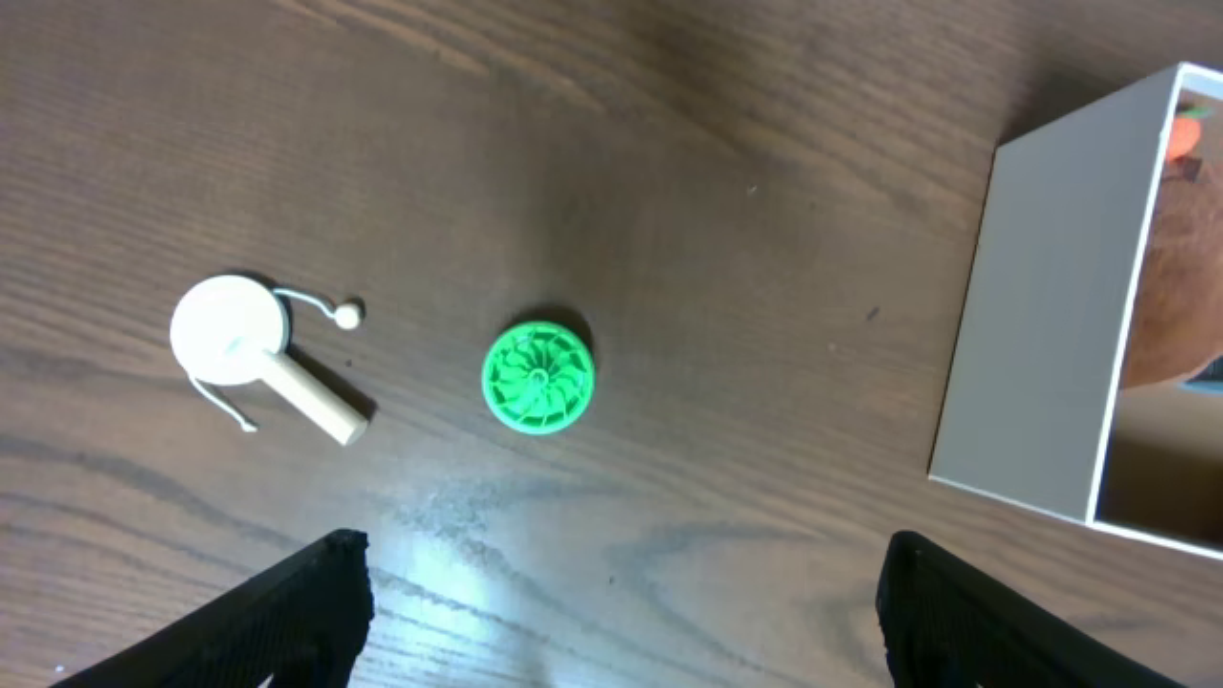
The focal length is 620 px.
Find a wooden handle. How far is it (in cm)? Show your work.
Location: (281, 373)
Opposite edges: (262, 357), (359, 435)
Span in the image = sqrt((359 - 262)^2 + (435 - 357)^2) = 124 px
Actual span: about 5.7 cm
Distance = focal length * actual span / span in the image = 620 * 5.7 / 124 = 28.5 cm
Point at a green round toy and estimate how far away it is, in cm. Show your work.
Location: (537, 364)
Opposite edges: (537, 322), (537, 434)
Span in the image = 434 - 322 = 112 px
Actual span: about 5.2 cm
Distance = focal length * actual span / span in the image = 620 * 5.2 / 112 = 28.8 cm
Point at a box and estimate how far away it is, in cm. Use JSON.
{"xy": [1025, 427], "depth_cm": 27.4}
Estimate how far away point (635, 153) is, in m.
0.319
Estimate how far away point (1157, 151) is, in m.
0.241
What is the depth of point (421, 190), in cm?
30.6
